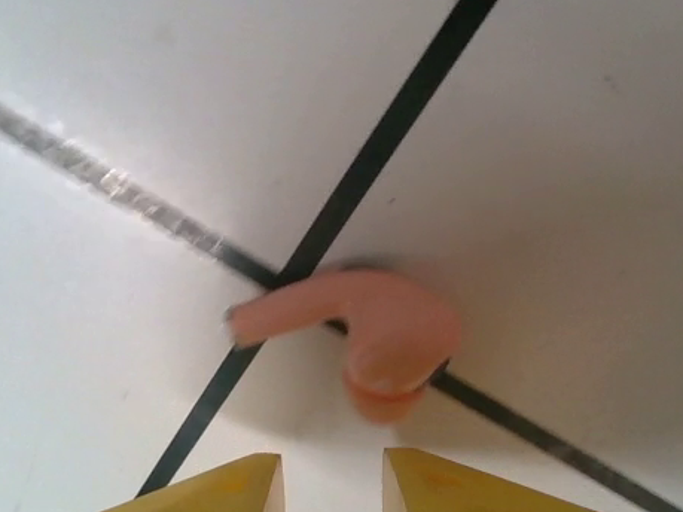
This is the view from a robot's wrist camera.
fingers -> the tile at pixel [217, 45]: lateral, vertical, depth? 1.5 centimeters left, 6.4 centimeters up, 1.2 centimeters forward
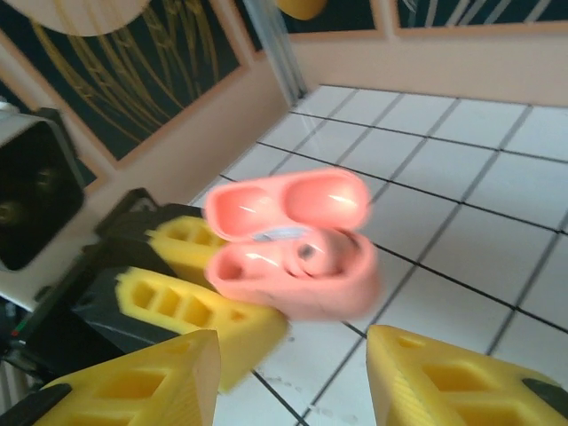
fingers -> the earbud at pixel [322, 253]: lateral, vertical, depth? 0.9 centimeters right, 1.7 centimeters up, 1.9 centimeters forward
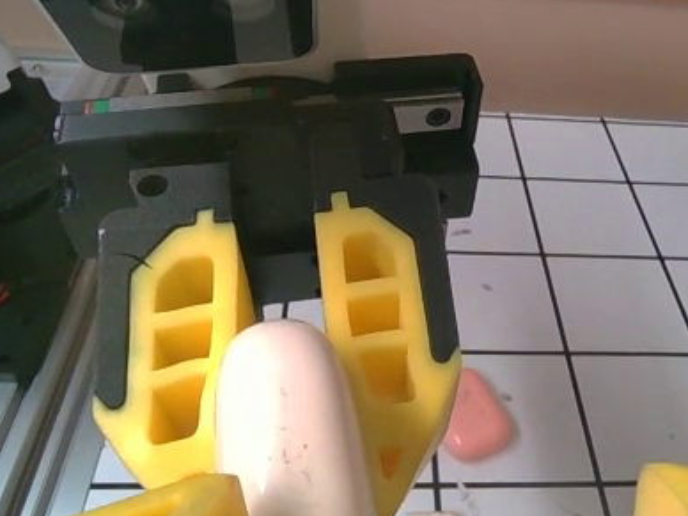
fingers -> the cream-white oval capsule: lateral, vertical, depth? 2.0 centimeters left, 0.5 centimeters up, 0.7 centimeters forward
